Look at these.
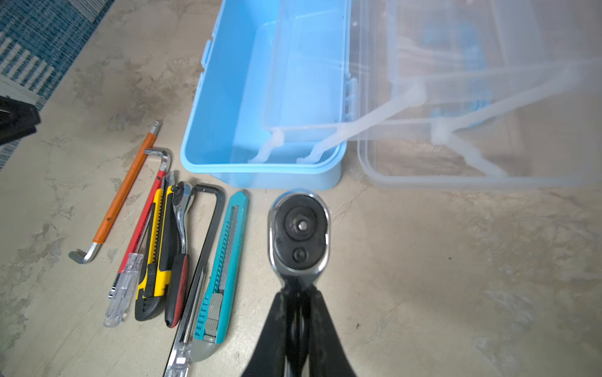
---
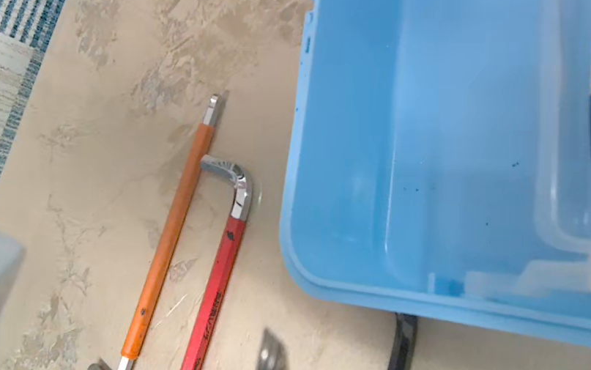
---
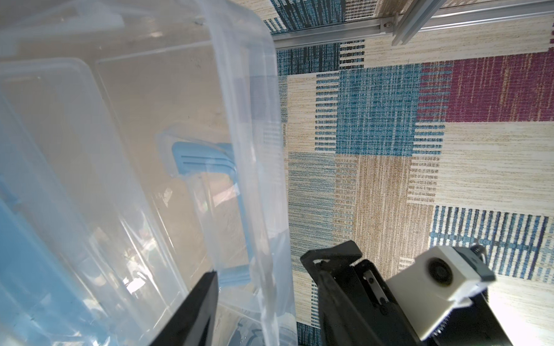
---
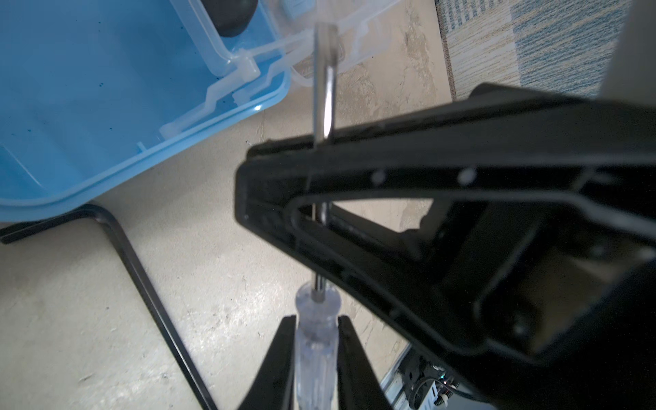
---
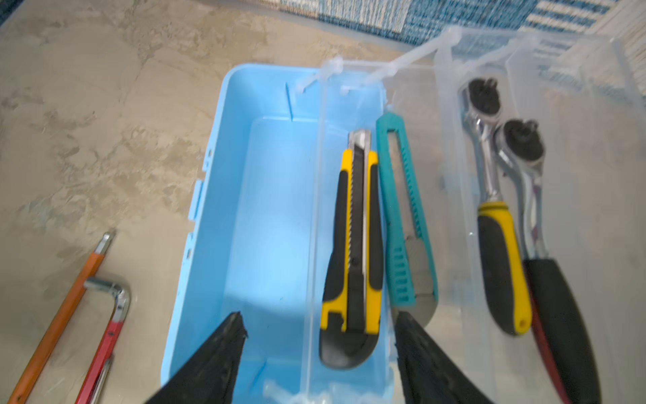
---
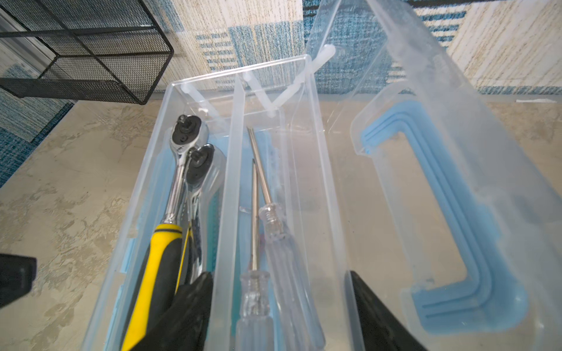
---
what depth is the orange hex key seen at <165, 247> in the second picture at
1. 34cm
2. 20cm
1
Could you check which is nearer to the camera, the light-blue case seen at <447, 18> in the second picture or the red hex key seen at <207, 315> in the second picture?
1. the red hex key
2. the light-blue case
2
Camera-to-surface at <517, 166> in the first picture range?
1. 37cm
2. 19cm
2
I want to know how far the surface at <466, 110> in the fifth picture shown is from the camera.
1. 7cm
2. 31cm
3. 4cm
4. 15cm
4
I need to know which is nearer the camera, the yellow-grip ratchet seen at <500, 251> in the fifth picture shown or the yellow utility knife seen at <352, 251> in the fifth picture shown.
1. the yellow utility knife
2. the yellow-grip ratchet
2
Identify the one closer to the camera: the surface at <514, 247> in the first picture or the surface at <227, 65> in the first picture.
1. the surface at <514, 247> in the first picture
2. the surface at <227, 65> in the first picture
1
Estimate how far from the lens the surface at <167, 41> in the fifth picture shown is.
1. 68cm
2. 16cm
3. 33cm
3
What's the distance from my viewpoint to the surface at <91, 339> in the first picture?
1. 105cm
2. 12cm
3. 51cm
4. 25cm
4
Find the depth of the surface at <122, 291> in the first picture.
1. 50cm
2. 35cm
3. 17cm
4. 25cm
4
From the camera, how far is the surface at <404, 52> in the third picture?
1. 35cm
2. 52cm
2
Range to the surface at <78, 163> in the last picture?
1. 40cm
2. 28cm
1
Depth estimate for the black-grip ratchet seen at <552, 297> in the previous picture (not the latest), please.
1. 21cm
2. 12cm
2
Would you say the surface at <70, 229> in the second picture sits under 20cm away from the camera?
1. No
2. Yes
1
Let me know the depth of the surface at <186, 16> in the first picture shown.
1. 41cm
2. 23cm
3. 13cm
1
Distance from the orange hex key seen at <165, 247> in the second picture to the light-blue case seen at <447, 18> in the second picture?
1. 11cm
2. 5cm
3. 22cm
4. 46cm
3
